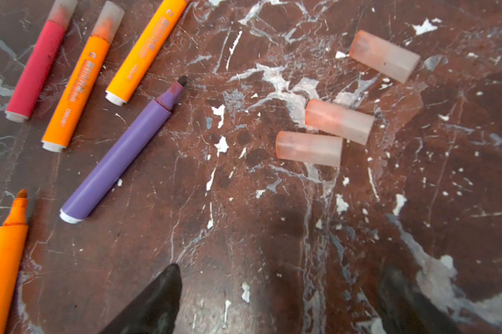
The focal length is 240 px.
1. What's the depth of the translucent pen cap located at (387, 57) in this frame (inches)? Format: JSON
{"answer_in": 5.2}
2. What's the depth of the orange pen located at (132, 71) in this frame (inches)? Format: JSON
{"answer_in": 7.3}
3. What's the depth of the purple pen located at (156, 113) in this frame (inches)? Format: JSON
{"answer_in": 6.6}
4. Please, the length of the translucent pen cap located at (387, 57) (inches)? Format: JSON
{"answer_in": 1.4}
